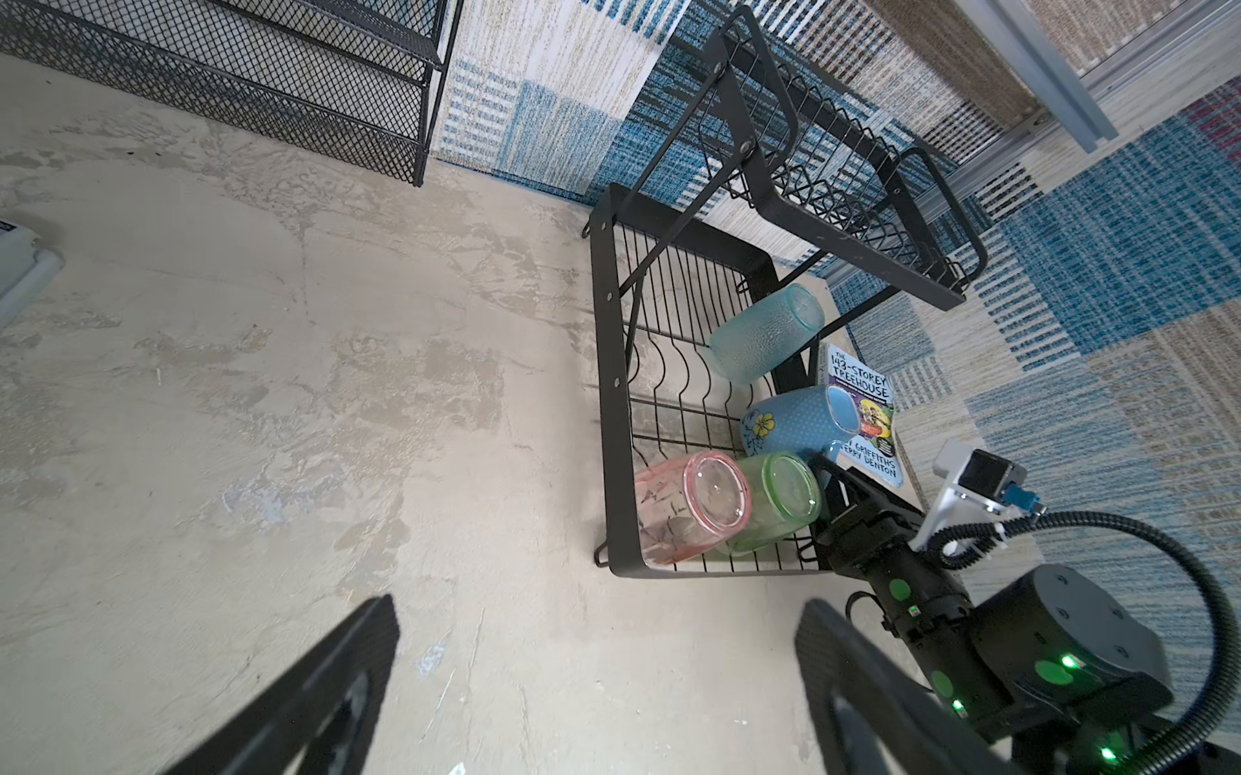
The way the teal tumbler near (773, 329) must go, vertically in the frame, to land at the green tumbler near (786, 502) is down.
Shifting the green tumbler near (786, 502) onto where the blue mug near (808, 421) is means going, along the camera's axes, 6 cm right, 6 cm up and 8 cm forward.
